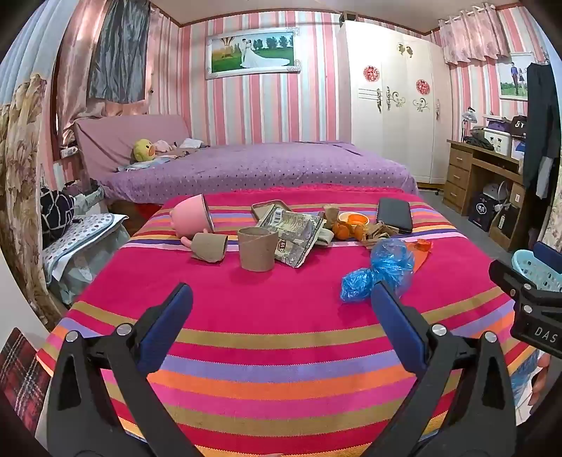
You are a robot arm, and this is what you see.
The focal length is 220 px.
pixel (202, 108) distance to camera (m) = 2.7
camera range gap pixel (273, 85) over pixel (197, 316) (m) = 2.4
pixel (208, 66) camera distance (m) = 2.4
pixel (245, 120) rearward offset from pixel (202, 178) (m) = 1.7
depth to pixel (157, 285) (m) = 0.3
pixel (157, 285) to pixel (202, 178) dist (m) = 1.0
